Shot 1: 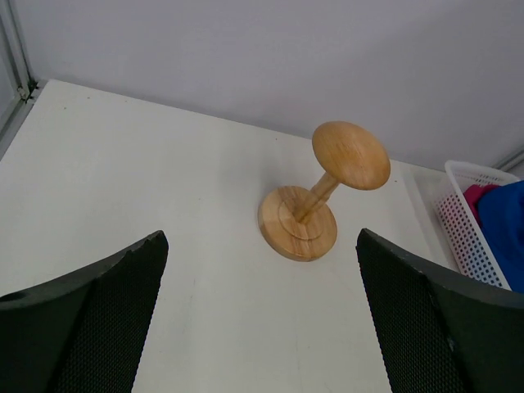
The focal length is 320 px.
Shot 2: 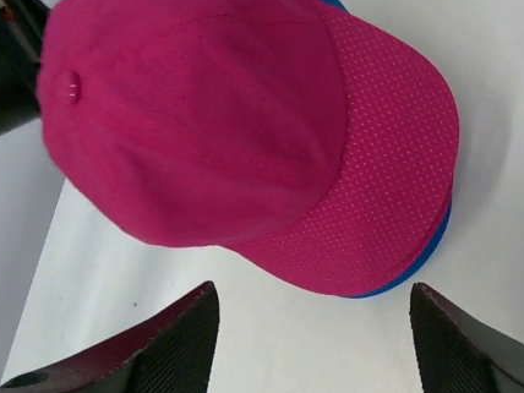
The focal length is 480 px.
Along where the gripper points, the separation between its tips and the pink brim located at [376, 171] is 112 mm.
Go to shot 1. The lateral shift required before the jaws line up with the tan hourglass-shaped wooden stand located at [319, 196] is 92 mm right.
